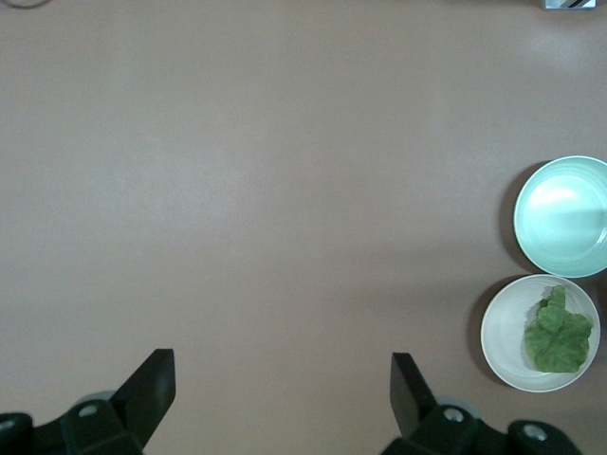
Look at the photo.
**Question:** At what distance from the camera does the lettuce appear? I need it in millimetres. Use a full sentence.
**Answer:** The camera's distance to the lettuce comes out to 606 millimetres.

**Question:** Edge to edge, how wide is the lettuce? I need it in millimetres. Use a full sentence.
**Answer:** Width-wise, the lettuce comes in at 112 millimetres.

